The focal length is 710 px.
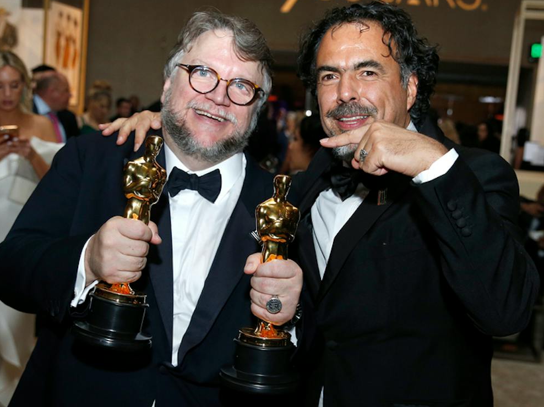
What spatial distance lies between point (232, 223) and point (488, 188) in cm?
65

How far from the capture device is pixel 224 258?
180cm

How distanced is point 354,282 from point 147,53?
11.3 meters

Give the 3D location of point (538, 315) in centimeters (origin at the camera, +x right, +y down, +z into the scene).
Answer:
(266, 112, 697)

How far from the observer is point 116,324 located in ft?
4.68

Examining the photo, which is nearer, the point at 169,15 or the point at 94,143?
the point at 94,143

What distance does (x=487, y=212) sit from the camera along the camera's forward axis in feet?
4.72

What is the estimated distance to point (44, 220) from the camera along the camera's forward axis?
1.83 m

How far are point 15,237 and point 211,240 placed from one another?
501mm

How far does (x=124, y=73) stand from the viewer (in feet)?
40.7

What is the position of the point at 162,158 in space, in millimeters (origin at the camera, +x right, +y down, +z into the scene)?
(-300, -122, 1934)

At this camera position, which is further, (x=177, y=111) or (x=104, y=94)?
(x=104, y=94)

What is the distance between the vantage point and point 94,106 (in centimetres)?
773

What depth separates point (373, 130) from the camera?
148cm

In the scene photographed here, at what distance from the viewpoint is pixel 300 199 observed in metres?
2.06

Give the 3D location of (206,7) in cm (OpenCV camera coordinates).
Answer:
(-19, -57, 207)

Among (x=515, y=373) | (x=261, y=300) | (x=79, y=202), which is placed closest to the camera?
(x=261, y=300)

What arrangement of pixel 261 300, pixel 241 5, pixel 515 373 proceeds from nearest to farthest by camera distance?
pixel 261 300 < pixel 515 373 < pixel 241 5

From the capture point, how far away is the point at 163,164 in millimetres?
1920

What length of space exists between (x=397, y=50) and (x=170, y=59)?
0.63 metres

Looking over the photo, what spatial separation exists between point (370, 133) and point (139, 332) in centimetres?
64

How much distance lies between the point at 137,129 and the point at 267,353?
79 cm

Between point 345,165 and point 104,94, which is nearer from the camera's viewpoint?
point 345,165
